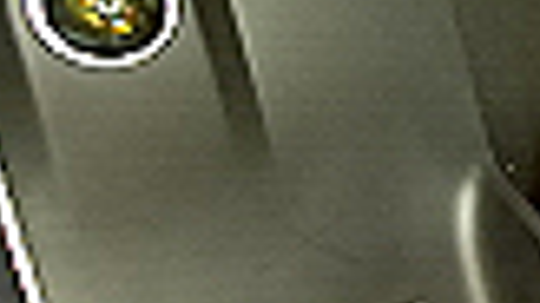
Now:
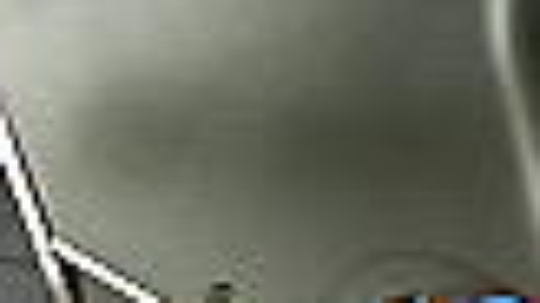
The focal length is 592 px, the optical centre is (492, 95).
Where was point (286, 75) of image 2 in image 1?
out of view
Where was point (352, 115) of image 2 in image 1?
out of view
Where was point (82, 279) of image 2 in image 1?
out of view
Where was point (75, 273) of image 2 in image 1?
out of view
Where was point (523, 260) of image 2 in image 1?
out of view
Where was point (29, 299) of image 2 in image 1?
out of view
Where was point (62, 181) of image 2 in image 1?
out of view
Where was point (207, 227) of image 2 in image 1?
out of view
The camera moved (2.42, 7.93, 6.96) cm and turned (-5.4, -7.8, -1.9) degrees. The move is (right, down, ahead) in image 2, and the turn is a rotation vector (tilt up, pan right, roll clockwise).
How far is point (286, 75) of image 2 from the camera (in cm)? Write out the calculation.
In image 1: out of view, so can't triangulate
Estimated depth ≈ 23.6 cm
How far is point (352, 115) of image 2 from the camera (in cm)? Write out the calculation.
In image 1: out of view, so can't triangulate
Estimated depth ≈ 24.8 cm
